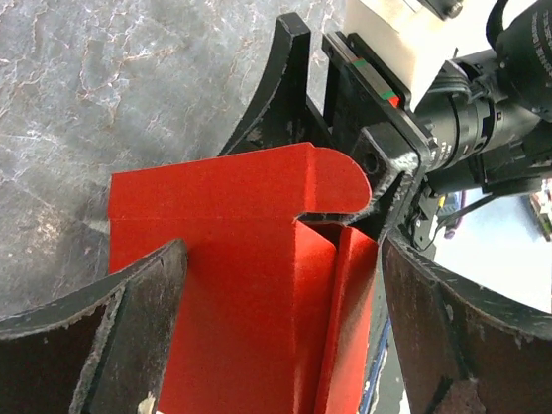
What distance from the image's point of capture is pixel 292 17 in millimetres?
186

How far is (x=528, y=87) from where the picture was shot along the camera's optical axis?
168mm

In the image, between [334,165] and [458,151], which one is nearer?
[334,165]

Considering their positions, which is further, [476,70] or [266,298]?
[476,70]

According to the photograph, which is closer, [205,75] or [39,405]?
[39,405]

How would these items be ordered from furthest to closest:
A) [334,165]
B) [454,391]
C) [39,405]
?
1. [334,165]
2. [454,391]
3. [39,405]

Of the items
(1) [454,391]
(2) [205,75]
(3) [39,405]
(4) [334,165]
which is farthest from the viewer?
(2) [205,75]

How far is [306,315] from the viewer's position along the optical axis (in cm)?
12.6

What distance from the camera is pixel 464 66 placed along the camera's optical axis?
7.70 inches

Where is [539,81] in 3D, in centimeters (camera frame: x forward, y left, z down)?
(16.2, -11.5, -5.4)

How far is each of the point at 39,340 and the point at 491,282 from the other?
636mm

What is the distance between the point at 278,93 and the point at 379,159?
0.080 m

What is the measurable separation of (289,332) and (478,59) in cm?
17.1

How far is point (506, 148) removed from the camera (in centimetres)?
36.2

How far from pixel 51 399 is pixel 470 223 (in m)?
0.588

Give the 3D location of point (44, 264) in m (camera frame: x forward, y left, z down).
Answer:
(0.190, 0.111, 0.028)

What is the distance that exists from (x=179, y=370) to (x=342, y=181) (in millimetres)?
97

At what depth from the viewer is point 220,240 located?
5.61 inches

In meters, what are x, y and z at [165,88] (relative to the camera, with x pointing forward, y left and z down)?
(0.249, 0.070, -0.076)

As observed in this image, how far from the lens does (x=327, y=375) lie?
0.424 feet

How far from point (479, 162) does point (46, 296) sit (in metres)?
0.397

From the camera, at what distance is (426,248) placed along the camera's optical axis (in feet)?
1.433

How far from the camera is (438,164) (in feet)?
0.650
